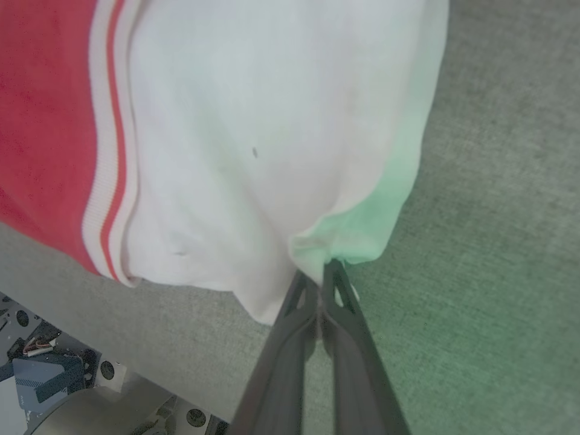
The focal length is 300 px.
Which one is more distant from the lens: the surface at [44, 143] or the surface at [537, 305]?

The surface at [44, 143].

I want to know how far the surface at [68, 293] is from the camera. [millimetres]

~146 millimeters.

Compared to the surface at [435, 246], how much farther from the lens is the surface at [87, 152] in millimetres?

~23 millimeters.

